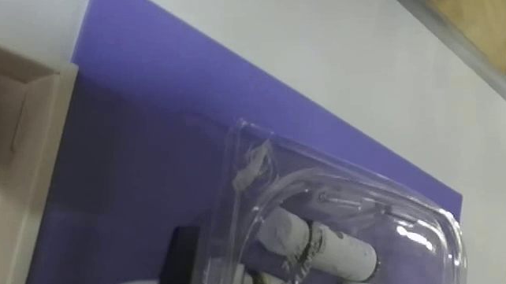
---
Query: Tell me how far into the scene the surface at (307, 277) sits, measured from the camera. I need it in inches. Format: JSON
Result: {"value_in": 12.2}
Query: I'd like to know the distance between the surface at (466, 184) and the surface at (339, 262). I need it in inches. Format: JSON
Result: {"value_in": 8.0}
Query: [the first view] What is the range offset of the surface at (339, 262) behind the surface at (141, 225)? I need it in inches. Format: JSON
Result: {"value_in": 2.3}
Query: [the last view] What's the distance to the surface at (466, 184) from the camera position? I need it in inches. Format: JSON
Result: {"value_in": 18.4}
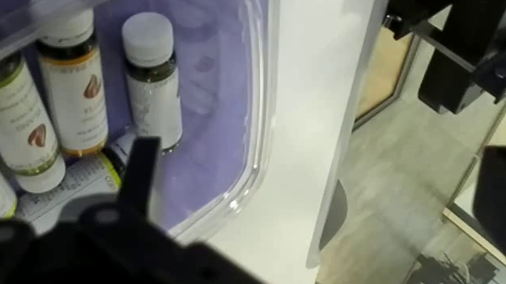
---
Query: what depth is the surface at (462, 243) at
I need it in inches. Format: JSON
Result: {"value_in": 238.9}
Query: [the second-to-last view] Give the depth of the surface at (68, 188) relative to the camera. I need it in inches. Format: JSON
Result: {"value_in": 9.1}
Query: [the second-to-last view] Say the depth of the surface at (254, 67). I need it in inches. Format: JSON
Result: {"value_in": 12.2}
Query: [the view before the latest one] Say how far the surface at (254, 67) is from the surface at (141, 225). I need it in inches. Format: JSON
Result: {"value_in": 4.2}
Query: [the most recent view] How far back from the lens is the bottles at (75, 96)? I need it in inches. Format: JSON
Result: {"value_in": 9.1}
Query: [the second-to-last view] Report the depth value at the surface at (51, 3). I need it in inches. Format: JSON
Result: {"value_in": 9.2}
